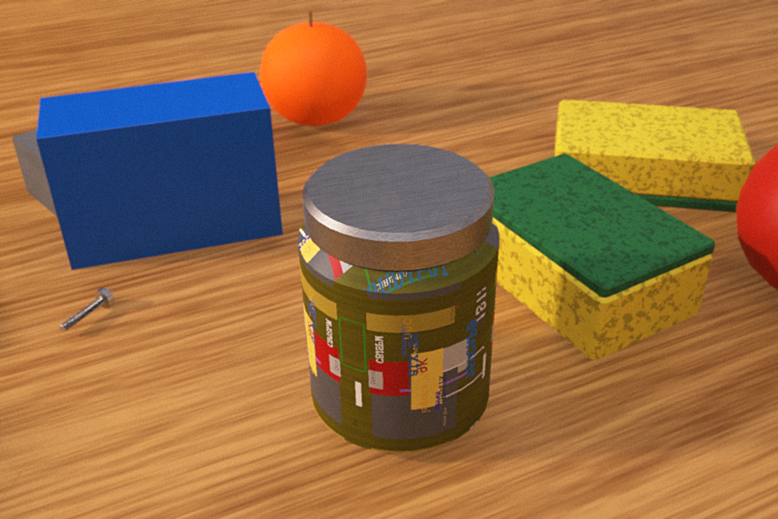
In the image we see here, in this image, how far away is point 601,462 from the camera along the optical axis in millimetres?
322

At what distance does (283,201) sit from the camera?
48.4 centimetres

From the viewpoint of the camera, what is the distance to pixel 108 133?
15.68 inches

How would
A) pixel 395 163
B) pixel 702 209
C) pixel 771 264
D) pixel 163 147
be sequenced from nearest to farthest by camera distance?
pixel 395 163 < pixel 771 264 < pixel 163 147 < pixel 702 209

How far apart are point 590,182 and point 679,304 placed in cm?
7.4

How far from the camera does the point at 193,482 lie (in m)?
0.316

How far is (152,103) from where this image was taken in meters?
0.420

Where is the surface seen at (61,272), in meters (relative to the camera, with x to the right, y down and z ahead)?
(-0.163, 0.007, 0.429)

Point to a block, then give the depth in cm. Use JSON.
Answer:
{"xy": [160, 168], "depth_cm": 41.5}

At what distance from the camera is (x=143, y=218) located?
427 millimetres

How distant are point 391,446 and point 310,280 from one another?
7.1cm

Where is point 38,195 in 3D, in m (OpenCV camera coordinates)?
(-0.197, -0.036, 0.484)

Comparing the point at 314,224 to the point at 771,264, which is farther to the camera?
the point at 771,264

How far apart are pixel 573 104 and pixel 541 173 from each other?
0.107 metres

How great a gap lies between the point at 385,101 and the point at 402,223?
334mm

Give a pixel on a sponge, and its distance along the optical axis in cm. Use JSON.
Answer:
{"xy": [595, 255], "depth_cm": 36.4}

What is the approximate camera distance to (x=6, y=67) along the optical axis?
0.657 metres

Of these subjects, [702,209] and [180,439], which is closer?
[180,439]

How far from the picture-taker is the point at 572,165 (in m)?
0.430
